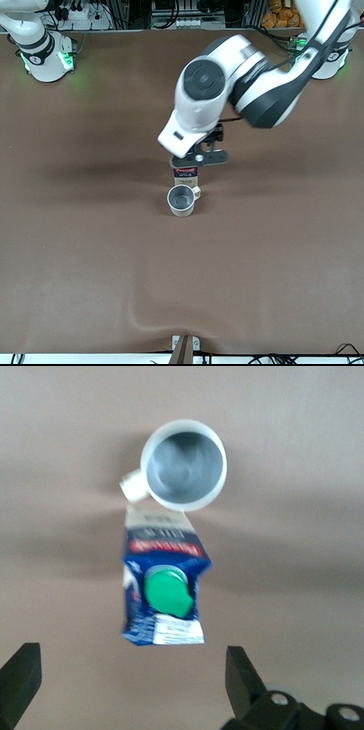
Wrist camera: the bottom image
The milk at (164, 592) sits 7 cm from the gripper's fingertips.
